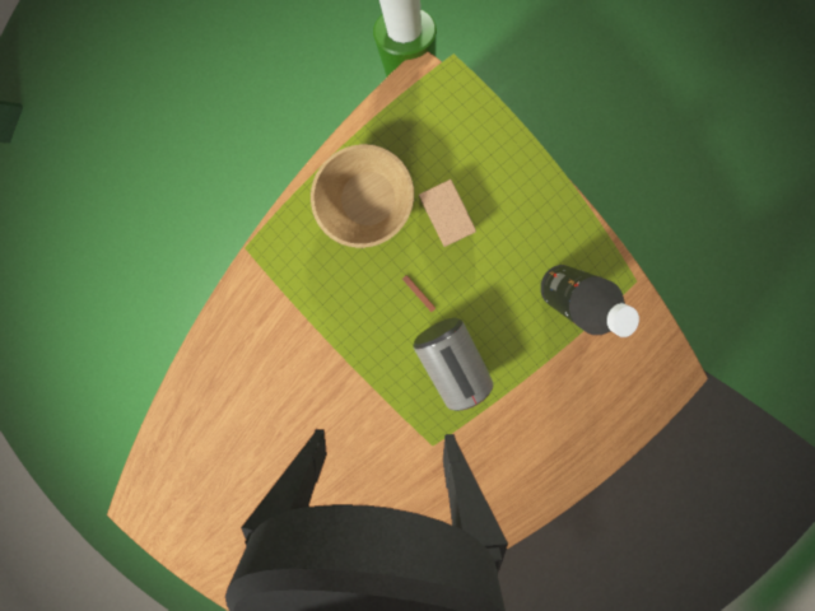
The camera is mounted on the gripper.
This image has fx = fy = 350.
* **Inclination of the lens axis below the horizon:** 76 degrees
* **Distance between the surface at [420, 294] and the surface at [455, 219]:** 0.12 m
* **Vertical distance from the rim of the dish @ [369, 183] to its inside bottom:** 0.05 m
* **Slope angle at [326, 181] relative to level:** 66 degrees
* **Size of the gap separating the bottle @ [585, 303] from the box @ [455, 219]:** 0.12 m
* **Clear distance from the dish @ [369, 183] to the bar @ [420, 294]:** 0.07 m
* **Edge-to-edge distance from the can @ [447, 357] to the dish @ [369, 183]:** 0.13 m
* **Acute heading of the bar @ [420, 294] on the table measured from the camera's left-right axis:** 49 degrees
